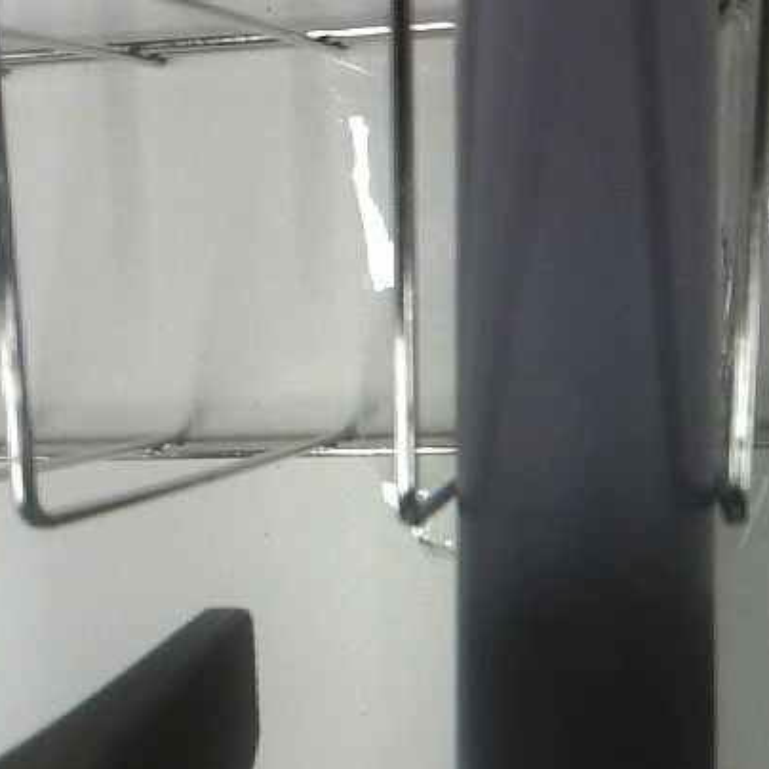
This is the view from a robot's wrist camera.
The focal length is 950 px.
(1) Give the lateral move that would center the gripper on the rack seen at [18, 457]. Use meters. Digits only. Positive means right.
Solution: -0.110
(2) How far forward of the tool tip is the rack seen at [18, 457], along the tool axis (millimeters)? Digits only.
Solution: 97
